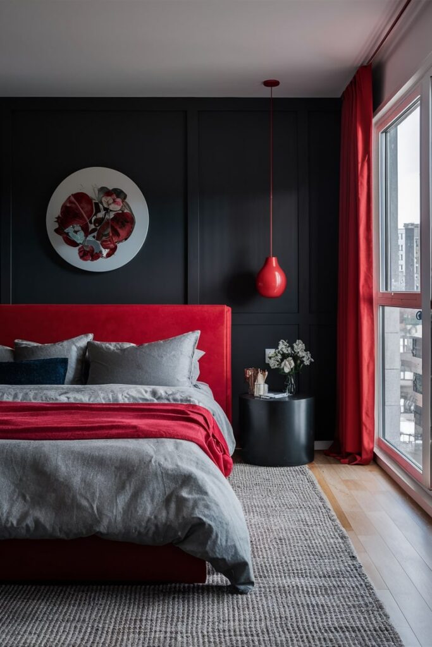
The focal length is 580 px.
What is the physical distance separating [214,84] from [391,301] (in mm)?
2015

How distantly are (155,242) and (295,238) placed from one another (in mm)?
1090

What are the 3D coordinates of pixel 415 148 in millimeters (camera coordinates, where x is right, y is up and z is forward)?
(1173, 1030, 3410)

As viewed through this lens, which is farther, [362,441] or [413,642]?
[362,441]

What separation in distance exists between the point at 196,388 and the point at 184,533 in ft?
5.68

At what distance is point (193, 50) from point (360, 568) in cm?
308

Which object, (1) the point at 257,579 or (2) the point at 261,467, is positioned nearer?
(1) the point at 257,579

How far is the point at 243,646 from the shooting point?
6.09ft

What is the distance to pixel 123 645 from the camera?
1863mm

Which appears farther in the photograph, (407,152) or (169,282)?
(169,282)

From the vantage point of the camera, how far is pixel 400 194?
3.77 metres

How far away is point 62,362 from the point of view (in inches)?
148

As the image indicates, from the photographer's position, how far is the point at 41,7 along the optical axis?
10.2 feet

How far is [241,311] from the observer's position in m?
4.52

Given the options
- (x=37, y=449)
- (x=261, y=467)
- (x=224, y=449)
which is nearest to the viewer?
(x=37, y=449)

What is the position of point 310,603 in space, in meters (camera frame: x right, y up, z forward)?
(0.34, -1.02, 2.11)

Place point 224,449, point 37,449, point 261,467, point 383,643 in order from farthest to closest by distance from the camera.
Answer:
1. point 261,467
2. point 224,449
3. point 37,449
4. point 383,643

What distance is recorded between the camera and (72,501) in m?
2.16

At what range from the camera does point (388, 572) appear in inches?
93.7

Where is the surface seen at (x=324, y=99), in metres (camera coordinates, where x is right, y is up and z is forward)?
(0.84, 1.74, 4.51)

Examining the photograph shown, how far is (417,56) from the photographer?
10.3 feet

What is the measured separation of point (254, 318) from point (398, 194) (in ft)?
4.59

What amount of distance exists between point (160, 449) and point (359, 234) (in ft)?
7.55
